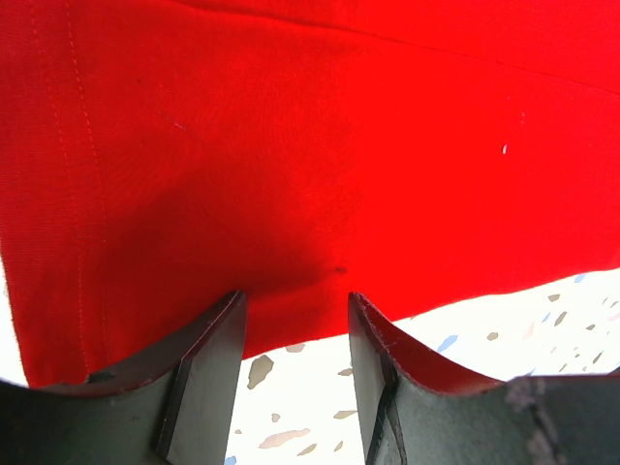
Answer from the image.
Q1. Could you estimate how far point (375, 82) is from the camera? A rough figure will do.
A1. 13 centimeters

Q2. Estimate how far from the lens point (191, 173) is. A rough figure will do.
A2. 12 centimeters

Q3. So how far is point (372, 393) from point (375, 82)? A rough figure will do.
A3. 10 centimeters

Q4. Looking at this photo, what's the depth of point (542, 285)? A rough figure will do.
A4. 26 centimeters

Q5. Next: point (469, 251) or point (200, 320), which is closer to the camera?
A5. Point (200, 320)

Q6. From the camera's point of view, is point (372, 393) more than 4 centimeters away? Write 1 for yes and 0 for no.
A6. 1

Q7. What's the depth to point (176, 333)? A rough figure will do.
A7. 10 centimeters

